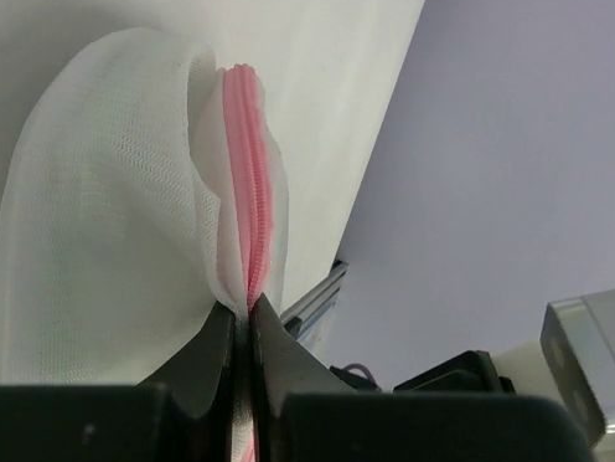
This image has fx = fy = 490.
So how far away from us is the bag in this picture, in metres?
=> About 0.127 meters.
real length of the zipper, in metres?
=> About 0.063 meters.
